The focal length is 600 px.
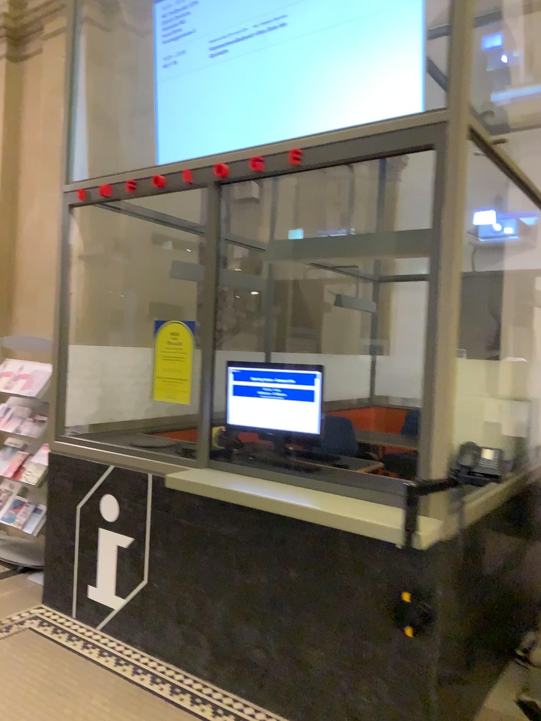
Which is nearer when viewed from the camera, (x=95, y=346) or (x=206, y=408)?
(x=206, y=408)

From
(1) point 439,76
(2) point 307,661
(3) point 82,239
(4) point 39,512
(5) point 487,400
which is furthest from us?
(4) point 39,512

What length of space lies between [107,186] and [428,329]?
2.05 metres

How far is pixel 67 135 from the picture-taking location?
362 cm

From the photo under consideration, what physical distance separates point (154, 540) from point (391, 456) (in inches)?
50.5

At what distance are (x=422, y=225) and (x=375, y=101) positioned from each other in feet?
2.28

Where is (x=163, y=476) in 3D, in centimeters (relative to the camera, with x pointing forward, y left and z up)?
(283, 50, -58)

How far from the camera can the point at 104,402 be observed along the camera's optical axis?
3.96 meters

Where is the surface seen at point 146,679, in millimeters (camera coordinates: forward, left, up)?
(2834, 581, -1543)

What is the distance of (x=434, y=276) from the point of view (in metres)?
2.23

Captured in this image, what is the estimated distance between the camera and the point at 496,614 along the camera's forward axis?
2938 millimetres

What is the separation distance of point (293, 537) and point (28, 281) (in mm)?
3477

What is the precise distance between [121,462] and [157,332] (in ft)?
2.35

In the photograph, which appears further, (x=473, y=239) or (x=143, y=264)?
(x=143, y=264)

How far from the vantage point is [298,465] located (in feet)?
9.48

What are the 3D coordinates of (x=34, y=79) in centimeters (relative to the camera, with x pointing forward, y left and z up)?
(475, 187, 217)

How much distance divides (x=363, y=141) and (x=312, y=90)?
32.7 inches

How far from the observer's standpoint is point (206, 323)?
115 inches

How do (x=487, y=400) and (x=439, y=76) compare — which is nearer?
(x=439, y=76)

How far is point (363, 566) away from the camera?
94.0 inches

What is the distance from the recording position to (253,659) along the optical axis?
2.69 m

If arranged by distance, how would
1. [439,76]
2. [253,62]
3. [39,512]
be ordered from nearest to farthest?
[439,76] → [253,62] → [39,512]

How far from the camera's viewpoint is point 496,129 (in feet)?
9.37
